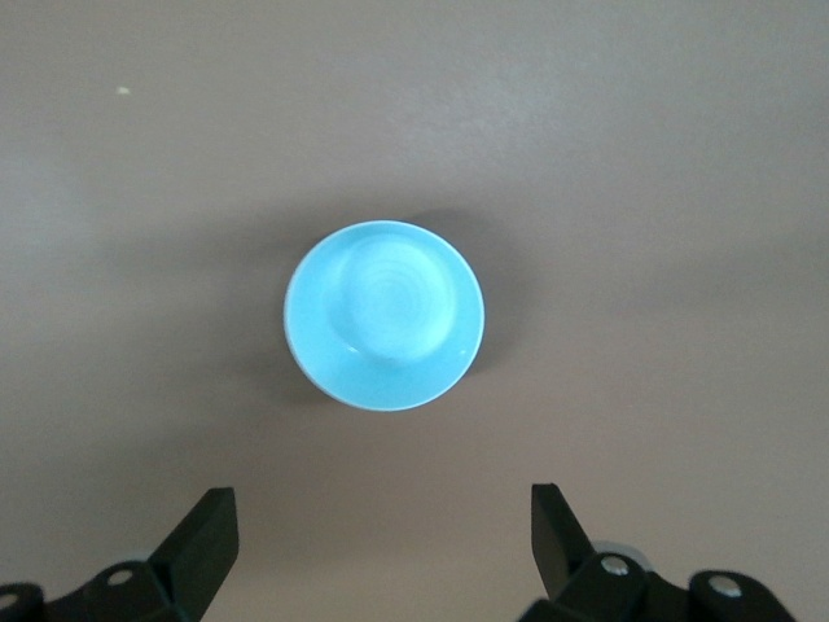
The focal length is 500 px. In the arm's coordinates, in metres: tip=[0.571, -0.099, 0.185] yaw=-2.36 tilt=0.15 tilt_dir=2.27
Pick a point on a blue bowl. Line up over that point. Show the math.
Blue bowl: pixel (384, 301)
Where the gripper would land: (402, 324)
Gap right in the image ≈ -0.013 m
Gap up in the image ≈ 0.017 m
Image right, in the arm's axes = (cos(yaw), sin(yaw)) = (cos(-2.36), sin(-2.36)) = (-0.710, -0.704)
Image up, in the arm's axes = (-sin(yaw), cos(yaw)) = (0.704, -0.710)
Move = gap right × image right + gap up × image up = -0.013 × (-0.710, -0.704) + 0.017 × (0.704, -0.710) = (0.021, -0.003) m
Target = tip + move = (0.571, -0.099) + (0.021, -0.003) = (0.592, -0.102) m
Distance to move = √(0.021² + (-0.003)²) = 0.021 m
Lined up before the move (within 0.02 m)? 0.021 ≥ 0.02, so no
